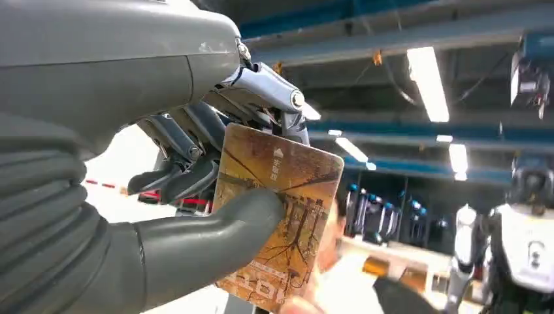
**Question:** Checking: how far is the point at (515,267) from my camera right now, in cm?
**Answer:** 127.9 cm

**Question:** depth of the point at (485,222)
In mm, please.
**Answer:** 1451 mm

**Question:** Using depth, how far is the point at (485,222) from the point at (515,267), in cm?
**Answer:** 24.1 cm

